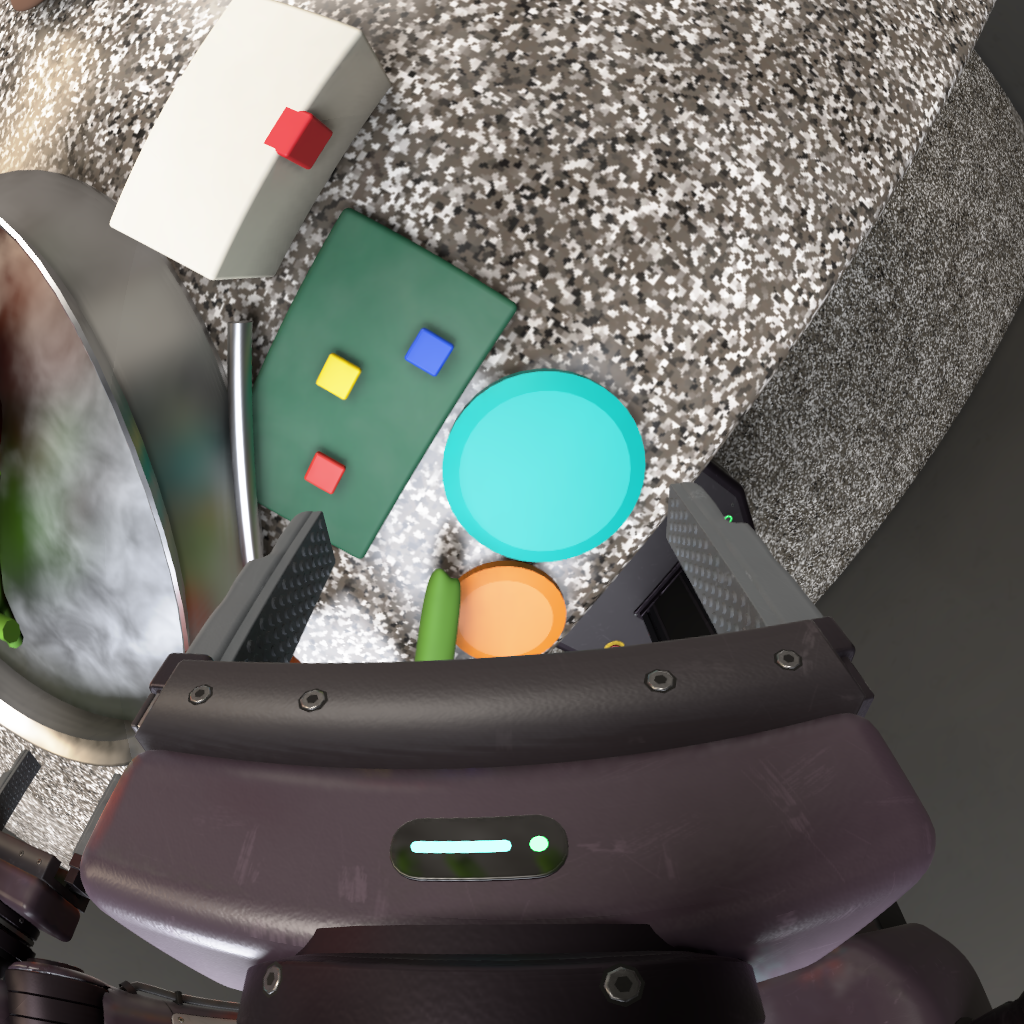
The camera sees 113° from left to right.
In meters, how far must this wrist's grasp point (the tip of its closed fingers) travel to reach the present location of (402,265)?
0.186

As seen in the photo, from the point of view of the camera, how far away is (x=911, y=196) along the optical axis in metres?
0.887

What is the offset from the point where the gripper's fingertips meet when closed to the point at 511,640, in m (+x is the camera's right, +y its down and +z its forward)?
(0.005, 0.092, 0.217)

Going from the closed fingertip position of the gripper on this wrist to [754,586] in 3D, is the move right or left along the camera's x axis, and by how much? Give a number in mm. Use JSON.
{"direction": "right", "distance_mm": 59}

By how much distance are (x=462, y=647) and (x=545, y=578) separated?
0.087 metres

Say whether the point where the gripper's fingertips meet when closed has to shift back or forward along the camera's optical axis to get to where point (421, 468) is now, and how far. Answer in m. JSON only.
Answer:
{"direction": "forward", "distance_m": 0.168}

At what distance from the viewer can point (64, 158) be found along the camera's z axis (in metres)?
0.212

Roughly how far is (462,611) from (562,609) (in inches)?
2.86

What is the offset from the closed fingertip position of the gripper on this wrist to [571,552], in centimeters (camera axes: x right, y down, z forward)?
(4.5, 2.3, 18.5)

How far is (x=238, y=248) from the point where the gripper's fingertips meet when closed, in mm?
189

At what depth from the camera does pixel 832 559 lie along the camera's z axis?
52.69 inches

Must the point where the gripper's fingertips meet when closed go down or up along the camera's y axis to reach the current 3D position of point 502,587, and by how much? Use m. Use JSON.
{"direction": "down", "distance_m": 0.049}

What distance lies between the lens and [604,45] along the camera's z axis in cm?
21.8

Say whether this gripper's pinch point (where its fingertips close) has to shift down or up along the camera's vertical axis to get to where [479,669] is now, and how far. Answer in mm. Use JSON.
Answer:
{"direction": "down", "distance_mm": 19}

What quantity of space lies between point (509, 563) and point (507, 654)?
0.256ft

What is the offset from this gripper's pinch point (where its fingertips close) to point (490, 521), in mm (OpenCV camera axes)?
(-9, 2, 171)

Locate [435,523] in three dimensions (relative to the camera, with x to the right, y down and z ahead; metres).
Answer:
(-0.052, 0.008, 0.349)

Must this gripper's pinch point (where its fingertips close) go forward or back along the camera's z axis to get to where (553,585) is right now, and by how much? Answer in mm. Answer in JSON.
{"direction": "forward", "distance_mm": 201}

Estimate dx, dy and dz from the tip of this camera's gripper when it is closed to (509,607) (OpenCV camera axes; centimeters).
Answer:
(0.3, 6.4, 20.4)

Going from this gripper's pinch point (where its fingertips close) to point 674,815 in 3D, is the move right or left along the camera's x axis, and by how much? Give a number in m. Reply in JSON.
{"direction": "right", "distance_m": 0.023}
